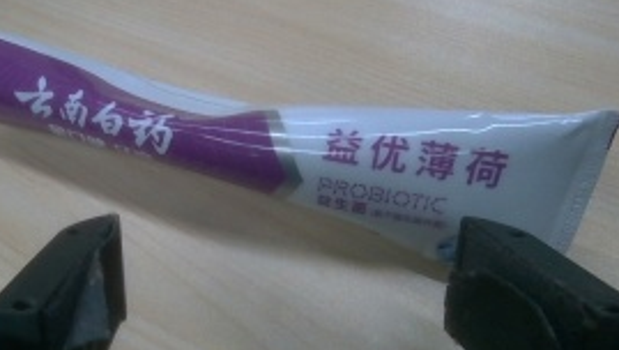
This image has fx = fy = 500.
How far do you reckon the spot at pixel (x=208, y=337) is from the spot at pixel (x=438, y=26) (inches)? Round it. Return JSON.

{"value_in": 5}

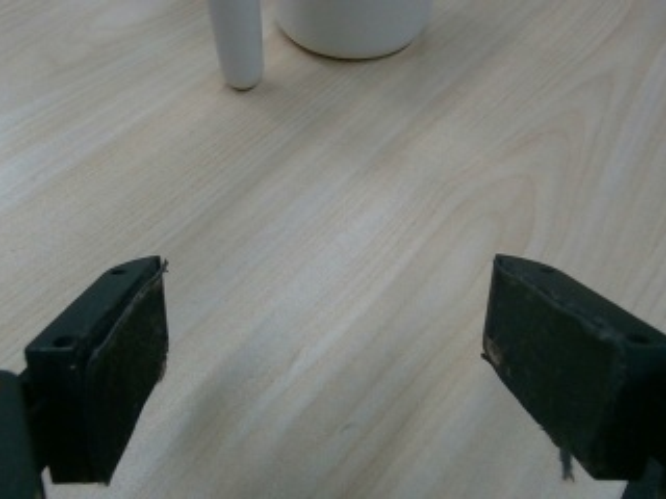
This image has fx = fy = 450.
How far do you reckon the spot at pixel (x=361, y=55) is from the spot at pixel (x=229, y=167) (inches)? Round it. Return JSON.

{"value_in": 3}

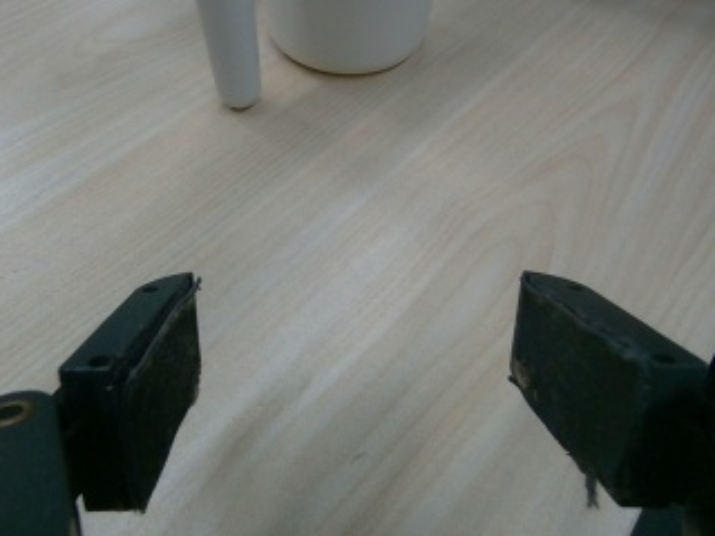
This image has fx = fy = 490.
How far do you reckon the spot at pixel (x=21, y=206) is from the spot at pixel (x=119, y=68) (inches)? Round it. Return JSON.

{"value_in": 3}

